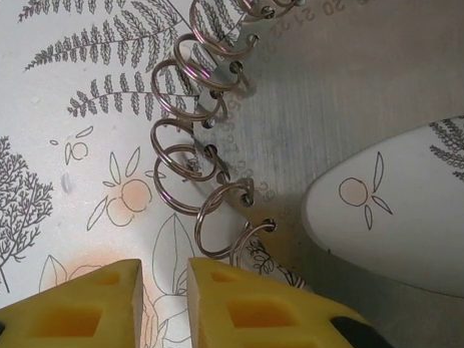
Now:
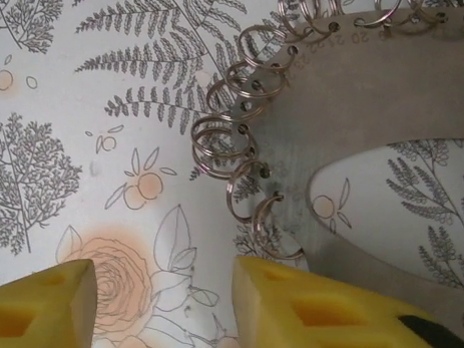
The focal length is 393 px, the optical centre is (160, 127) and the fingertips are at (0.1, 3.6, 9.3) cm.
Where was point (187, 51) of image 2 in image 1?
[157, 22]
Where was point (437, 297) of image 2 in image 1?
out of view
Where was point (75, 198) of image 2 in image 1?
[50, 221]
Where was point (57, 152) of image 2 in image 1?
[21, 170]
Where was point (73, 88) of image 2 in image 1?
[27, 90]
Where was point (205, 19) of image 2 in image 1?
out of view
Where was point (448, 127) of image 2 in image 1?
out of view
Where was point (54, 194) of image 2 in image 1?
[25, 220]
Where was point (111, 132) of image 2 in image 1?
[80, 137]
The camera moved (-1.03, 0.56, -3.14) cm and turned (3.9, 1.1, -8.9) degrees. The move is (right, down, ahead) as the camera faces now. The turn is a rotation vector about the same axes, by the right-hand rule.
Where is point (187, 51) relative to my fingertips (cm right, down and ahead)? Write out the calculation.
Match in image 1: (157, 22)
Lens distortion: small
With the camera's turn undone = (157, 22) rotated by (-3.9, -1.1, 8.9) degrees = (164, 50)
Disparity in x = 164 - 187 = -23 px
Pixels from centre = 164 - 160 = 4 px
Depth = (focal length * move right - pixels from centre * move ahead) / disparity = (393 * (-1.03) - 4 * (-3.14)) / (-23) = (-404.79 - (-12.56)) / (-23) = -392.23 / (-23) = 17.1 cm
Right of the camera = (x - centre x) * depth / focal length = (187 - 160) * 17.1 / 393 = 1.2 cm
Down from the camera = (y - centre y) * depth / focal length = (51 - 127) * 17.1 / 393 = -3.3 cm
Offset = (right, down, depth) - fingertips = (1.2, -3.3, 17.1) - (0.1, 3.6, 9.3) = (1.1, -6.9, 7.8) cm
If I closed now, would that point be between the fingertips? no
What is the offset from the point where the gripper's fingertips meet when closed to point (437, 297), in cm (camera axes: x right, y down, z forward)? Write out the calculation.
Match in image 1: out of view, so can't triangulate
Estimated depth ≈ 13.6 cm
Right of the camera ≈ 9.7 cm
Down from the camera ≈ 6.0 cm
Offset = (right, down, depth) - fingertips = (9.7, 6.0, 13.6) - (0.1, 3.6, 9.3) = (9.6, 2.4, 4.3) cm
If I closed now, would that point be between the fingertips? no
